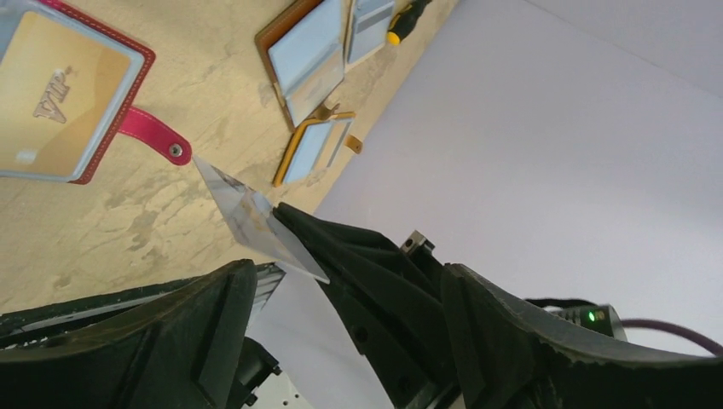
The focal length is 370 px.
1. The point at <66, 299> or the pale grey credit card at <256, 226>: which one is farther away from the camera?
the point at <66, 299>
2. When you look at this picture and think about how far things are from the camera, which would you say is nearer, the point at <597, 335> or the pink strap at <153, 141>?
the point at <597, 335>
3. depth of the point at <42, 82>
around 7.5 inches
